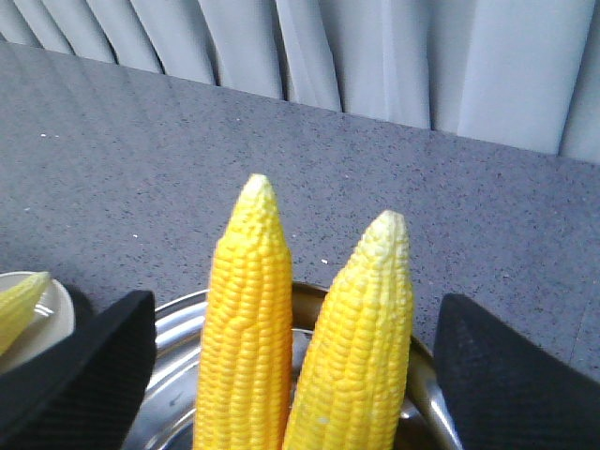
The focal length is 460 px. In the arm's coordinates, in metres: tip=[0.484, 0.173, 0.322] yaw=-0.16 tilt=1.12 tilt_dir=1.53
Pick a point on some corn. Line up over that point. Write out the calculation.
Corn: pixel (352, 375)
Spot straight below the gripper: (344, 446)
Error right in the picture ≈ 0.008 m
Error up in the picture ≈ 0.021 m
Picture right, in the arm's axes = (cos(yaw), sin(yaw)) = (cos(-0.16), sin(-0.16)) = (0.987, -0.159)
Picture up, in the arm's axes = (-sin(yaw), cos(yaw)) = (0.159, 0.987)
Move = error right * picture right + error up * picture up = 0.008 * (0.987, -0.159) + 0.021 * (0.159, 0.987) = (0.011, 0.019) m
Target = tip + move = (0.484, 0.173) + (0.011, 0.019) = (0.495, 0.192) m
Length of the move = sqrt(0.011^2 + 0.019^2) = 0.022 m
Lined up already (within 0.02 m)? 0.022 >= 0.02, so no
